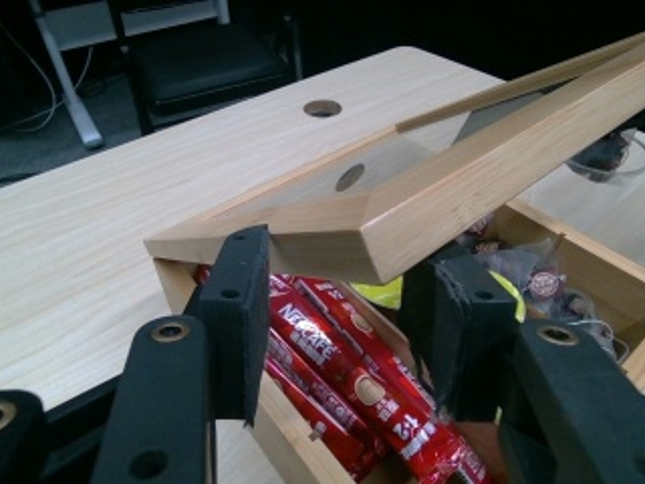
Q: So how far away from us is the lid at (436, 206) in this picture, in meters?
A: 0.098 m from the camera.
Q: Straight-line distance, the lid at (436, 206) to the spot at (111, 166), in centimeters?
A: Around 46.1 cm, point to point.
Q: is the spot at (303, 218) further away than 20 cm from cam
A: No.
